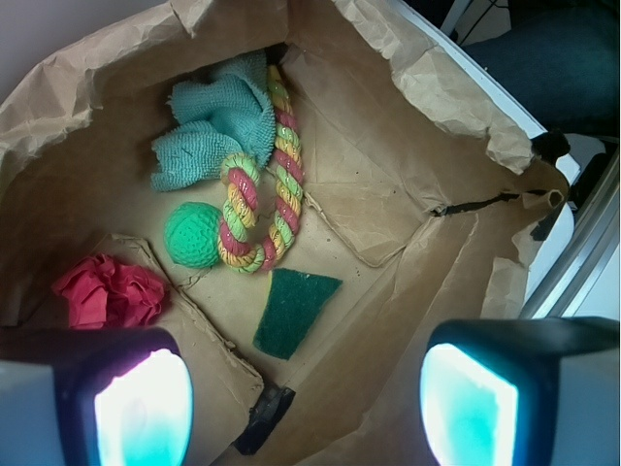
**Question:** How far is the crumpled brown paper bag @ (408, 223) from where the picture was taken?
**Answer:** 231 millimetres

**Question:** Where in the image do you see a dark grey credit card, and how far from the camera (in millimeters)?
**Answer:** not found

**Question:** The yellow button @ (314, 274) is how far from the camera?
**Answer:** not found

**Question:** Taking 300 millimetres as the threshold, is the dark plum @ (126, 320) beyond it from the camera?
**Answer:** can't see any dark plum

